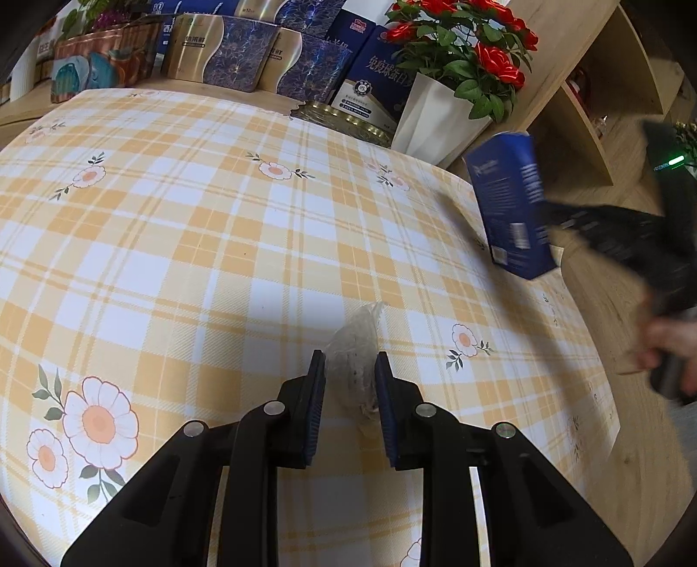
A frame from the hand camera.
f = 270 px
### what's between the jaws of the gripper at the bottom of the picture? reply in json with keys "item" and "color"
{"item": "crumpled, thin plastic-like or tissue-like thing", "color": "translucent white"}

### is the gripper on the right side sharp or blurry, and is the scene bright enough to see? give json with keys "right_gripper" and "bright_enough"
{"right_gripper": "blurry", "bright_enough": true}

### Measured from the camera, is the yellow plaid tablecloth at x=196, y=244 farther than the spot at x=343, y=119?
no

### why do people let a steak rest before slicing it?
resting helps the meat hold onto its juices so less runs out when you cut it.

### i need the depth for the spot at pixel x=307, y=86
46.9 centimeters

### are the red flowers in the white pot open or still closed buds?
the red flowers are mostly open and in bloom.

